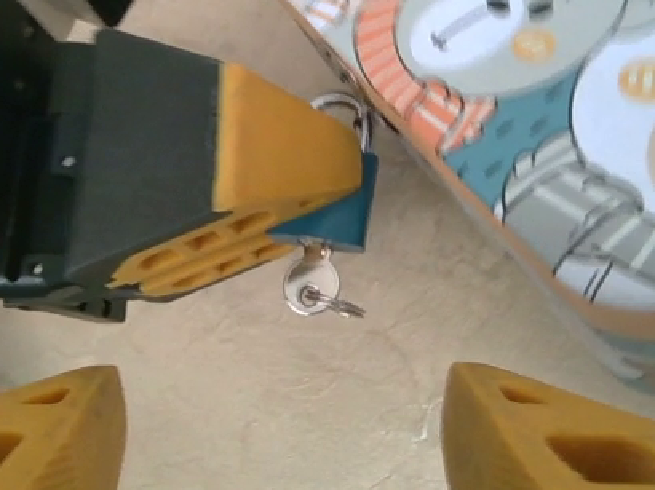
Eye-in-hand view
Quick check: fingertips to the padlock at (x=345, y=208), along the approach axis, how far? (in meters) approx. 0.064 m
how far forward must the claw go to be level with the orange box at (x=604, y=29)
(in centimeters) approx. 5.1 cm
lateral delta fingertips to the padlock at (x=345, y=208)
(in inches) right 0.6 in
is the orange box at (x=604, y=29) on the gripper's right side yes
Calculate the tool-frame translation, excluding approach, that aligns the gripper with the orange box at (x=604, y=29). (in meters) right 0.061 m, up 0.042 m
